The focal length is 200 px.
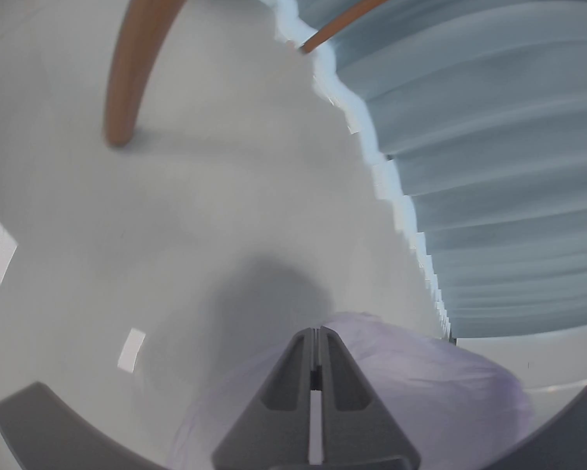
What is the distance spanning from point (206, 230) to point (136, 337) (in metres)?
0.118

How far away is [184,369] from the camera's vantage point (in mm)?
162

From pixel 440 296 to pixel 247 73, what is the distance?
1411mm

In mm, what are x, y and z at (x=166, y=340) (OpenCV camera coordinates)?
(-117, 97, 157)

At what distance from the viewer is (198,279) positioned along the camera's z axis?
185 mm

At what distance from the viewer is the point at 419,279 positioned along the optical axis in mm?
731

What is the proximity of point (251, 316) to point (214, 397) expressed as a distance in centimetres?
10.1

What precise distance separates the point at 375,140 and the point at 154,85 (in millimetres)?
482

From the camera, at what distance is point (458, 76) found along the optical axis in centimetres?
28.2

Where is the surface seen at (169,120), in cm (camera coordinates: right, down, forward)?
(-12.7, -11.2, 16.8)

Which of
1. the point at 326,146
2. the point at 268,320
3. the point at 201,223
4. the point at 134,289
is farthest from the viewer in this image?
the point at 326,146

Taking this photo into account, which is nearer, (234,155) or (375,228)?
(234,155)

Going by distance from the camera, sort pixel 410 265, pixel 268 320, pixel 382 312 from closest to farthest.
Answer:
pixel 268 320 < pixel 382 312 < pixel 410 265

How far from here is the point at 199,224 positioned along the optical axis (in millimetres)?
189

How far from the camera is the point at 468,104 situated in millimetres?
291

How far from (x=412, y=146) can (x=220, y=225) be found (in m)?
0.533

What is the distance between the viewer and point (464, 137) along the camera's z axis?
1.299ft

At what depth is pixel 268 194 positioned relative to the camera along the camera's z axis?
0.836ft

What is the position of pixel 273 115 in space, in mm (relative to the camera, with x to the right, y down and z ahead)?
(-33, -176, 270)

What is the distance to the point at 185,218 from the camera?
0.180 metres

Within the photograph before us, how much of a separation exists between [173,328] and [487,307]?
5.456 ft

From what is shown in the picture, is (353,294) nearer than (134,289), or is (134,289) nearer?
(134,289)

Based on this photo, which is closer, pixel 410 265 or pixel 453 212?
pixel 453 212
